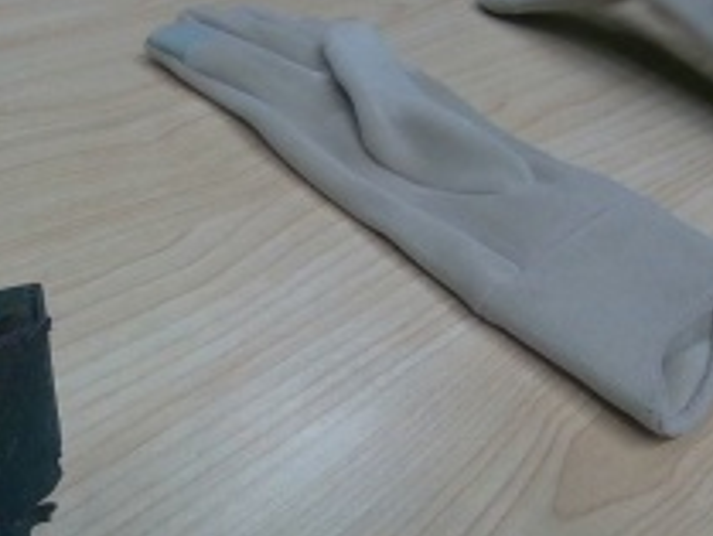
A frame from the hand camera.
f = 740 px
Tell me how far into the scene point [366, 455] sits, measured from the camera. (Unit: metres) It's roughly 0.172 m from the lens.
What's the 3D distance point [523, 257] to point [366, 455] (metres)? About 0.087 m, straight-line.
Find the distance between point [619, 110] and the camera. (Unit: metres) I'd estimate 0.327 m.
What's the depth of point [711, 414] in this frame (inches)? Around 7.8 in.
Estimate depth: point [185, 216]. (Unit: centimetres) Roughly 23.0 cm.
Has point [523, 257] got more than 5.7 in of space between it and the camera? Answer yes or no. Yes.
